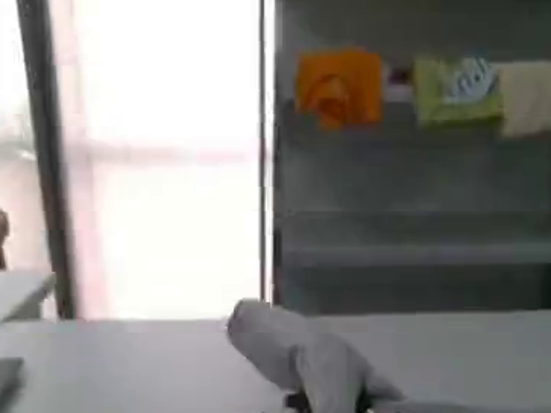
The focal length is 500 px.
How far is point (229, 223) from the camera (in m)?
1.693
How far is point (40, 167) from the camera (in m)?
1.595
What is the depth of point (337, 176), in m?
1.470
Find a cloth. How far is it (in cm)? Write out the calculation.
Location: (340, 75)
Endpoints: (296, 88), (381, 88)
Apparent size = 381 - 296 = 85 px
Physical size ≈ 18.0 cm
Distance from the camera = focal length * physical size / apparent size = 500 * 18.0 / 85 = 105.9 cm
